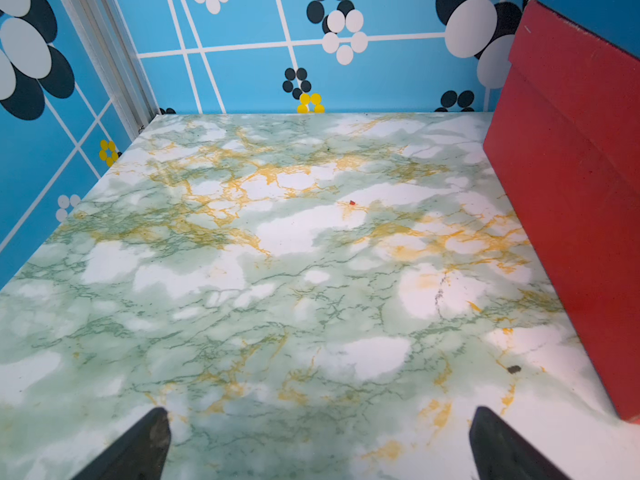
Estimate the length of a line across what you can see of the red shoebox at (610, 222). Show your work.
Real span ≈ 17.4 cm
Edge pixels: (610, 44), (610, 396)
Apparent span = 396 - 44 = 352 px
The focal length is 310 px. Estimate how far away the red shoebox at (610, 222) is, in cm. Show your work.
Depth = focal length × real span / apparent span = 310 × 17.4 / 352 = 15.3 cm
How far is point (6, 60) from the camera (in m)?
0.272
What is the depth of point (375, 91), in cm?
41.1
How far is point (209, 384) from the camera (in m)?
0.175
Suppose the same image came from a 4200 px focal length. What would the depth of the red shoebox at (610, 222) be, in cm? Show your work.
Depth = focal length × real span / apparent span = 4200 × 17.4 / 352 = 207.6 cm
